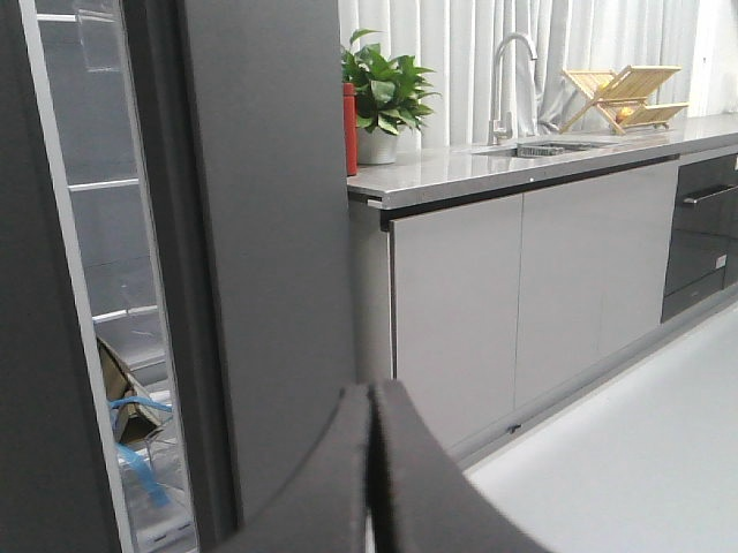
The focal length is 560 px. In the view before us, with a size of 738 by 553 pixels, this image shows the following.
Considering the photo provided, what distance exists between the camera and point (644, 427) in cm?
183.5

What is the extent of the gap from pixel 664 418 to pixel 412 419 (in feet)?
6.805

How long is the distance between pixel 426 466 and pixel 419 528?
1.5cm

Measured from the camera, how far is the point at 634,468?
5.410 feet

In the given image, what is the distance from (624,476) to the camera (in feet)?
5.311

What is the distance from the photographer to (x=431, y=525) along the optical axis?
67mm

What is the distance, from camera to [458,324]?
1.356 m

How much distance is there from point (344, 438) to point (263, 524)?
0.023 metres

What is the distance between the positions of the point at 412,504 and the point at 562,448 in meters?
1.833

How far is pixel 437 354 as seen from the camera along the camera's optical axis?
132.0 centimetres

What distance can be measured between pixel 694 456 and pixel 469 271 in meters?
0.965

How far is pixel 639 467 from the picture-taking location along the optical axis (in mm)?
1653

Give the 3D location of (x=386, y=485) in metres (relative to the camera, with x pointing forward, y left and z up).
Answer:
(0.080, -0.002, -0.031)

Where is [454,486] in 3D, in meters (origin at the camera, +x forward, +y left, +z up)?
(0.076, -0.011, -0.030)

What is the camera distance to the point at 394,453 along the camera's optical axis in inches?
3.34

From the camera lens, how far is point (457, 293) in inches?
52.60

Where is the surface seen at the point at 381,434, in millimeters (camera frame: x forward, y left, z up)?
(91, -1, -27)
